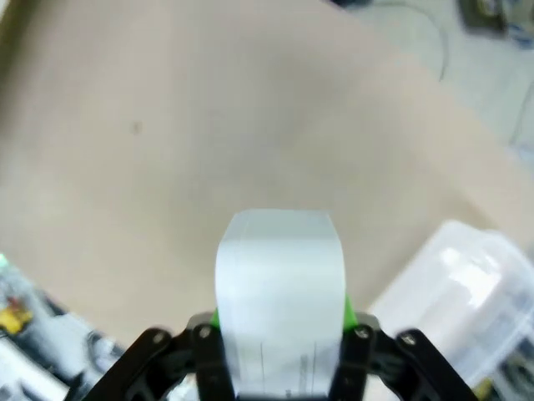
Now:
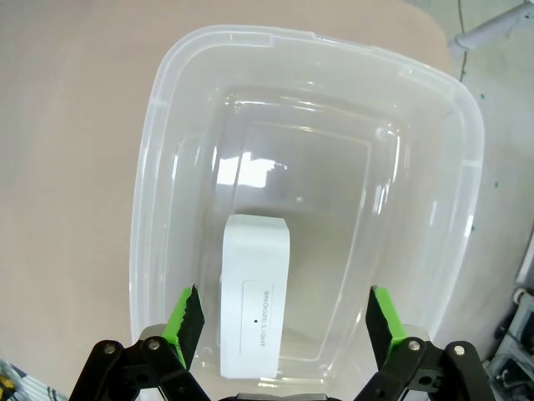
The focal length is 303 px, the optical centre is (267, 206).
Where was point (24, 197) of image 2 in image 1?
[222, 206]
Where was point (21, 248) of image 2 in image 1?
[190, 245]
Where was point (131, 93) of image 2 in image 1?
[377, 176]
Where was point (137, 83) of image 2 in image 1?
[385, 171]
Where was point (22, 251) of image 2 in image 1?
[190, 248]
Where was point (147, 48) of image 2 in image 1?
[402, 148]
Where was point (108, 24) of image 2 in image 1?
[377, 102]
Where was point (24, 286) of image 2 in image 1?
[173, 275]
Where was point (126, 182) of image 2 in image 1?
[343, 238]
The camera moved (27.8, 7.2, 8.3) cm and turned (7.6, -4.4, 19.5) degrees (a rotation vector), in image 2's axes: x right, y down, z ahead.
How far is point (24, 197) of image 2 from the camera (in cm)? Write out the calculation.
Match in image 1: (222, 206)
Lens distortion: too large to triangulate
Depth by eye ~ 28.2 cm
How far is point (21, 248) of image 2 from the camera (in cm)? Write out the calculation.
Match in image 1: (190, 245)
Lens distortion: too large to triangulate
Depth by eye ~ 29.6 cm
